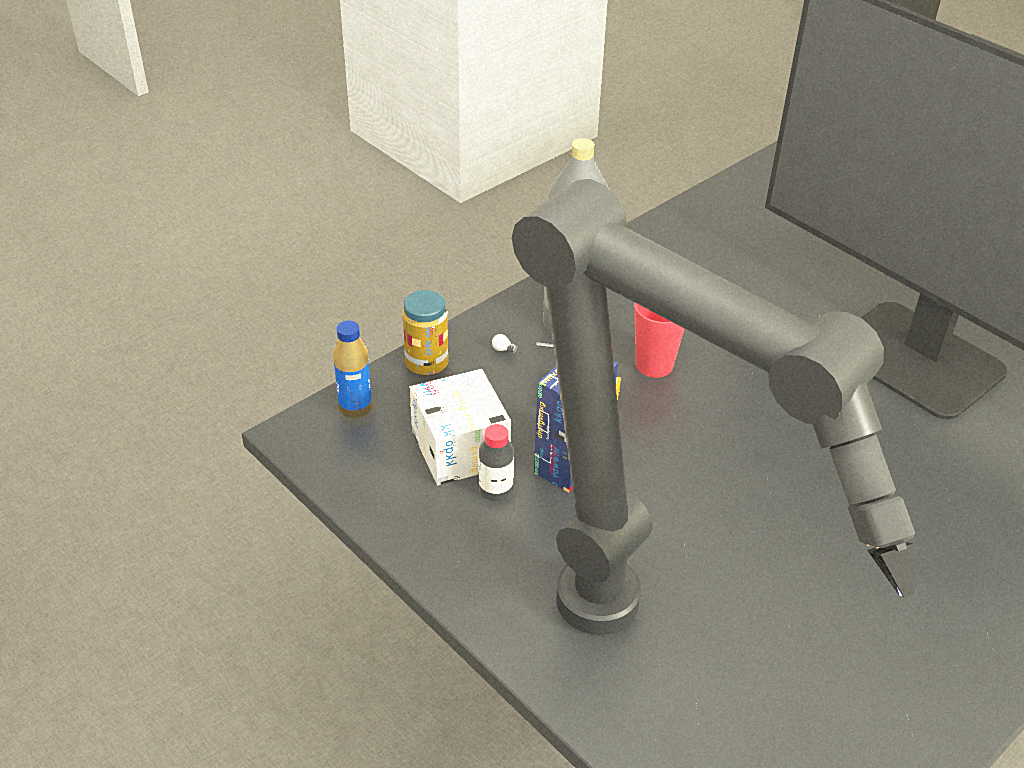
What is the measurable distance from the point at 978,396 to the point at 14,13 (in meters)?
3.531

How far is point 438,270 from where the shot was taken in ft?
10.047

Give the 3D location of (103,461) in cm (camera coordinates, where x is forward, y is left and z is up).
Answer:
(255.4, 86.1, -16.3)

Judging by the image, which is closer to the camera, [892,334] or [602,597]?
[602,597]

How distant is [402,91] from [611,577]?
2.150m

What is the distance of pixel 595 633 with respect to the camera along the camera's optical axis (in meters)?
1.423

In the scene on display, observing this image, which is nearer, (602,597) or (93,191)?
(602,597)

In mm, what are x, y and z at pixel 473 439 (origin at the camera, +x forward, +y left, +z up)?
(1567, 50, -72)

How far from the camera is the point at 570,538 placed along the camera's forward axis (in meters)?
1.352

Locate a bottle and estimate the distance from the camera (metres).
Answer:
(496, 464), 1.534 metres

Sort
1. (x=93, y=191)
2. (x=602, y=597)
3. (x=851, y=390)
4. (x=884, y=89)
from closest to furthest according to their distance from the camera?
1. (x=851, y=390)
2. (x=602, y=597)
3. (x=884, y=89)
4. (x=93, y=191)

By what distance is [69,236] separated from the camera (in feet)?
10.304

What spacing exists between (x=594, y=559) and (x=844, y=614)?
1.112 feet

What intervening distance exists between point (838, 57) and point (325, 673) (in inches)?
53.08

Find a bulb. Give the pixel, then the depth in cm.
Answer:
(503, 344), 178.4 cm

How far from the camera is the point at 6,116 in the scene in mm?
3575

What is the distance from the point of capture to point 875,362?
112.6 centimetres

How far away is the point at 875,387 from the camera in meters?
1.757

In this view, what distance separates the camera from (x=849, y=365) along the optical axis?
1.096 m
